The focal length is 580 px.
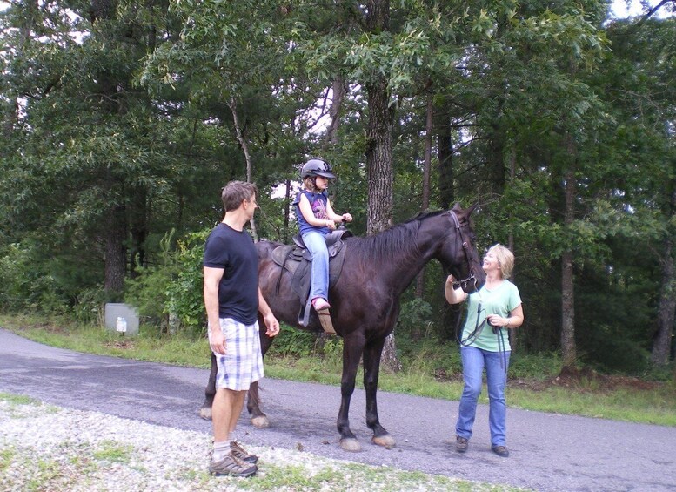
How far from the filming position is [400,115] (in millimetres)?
16859

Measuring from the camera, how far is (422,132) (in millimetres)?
17406

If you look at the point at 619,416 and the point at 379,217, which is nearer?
the point at 619,416

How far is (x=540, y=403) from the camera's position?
28.0ft

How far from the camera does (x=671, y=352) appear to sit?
62.3 feet

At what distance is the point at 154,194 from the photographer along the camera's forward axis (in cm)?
1568

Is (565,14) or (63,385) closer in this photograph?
(63,385)

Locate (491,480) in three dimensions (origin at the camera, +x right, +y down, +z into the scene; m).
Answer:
(1.23, 1.88, 4.63)

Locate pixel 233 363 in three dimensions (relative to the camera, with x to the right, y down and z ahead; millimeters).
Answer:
(-764, 860, 4227)

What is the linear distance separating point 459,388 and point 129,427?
5806mm

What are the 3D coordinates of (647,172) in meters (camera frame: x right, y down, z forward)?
(6.73, -1.59, 12.55)

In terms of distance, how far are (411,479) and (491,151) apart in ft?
44.4

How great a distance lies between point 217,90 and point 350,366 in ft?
32.1

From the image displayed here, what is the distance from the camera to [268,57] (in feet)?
38.4

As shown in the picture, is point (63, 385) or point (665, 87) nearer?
point (63, 385)

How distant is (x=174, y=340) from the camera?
12680 millimetres

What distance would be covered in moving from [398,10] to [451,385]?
26.4ft

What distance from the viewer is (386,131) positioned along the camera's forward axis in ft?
36.1

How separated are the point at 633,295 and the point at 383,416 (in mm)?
12969

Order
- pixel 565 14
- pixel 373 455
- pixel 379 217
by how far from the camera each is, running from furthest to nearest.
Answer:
pixel 379 217, pixel 565 14, pixel 373 455

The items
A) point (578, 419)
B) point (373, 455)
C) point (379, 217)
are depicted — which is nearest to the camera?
point (373, 455)

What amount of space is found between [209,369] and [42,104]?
10.0m

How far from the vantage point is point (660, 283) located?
16500 millimetres
